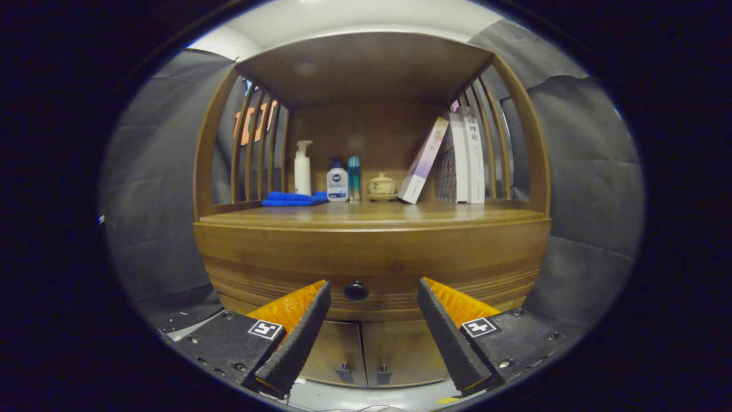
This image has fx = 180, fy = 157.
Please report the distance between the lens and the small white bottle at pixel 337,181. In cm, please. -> 50.7 centimetres.
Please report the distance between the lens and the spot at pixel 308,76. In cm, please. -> 32.6 centimetres.
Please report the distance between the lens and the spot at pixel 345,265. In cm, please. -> 19.7 centimetres.
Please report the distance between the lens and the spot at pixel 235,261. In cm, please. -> 20.0 centimetres.
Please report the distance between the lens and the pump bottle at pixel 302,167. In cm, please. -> 46.7 centimetres.
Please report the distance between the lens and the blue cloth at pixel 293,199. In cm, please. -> 41.1 centimetres.
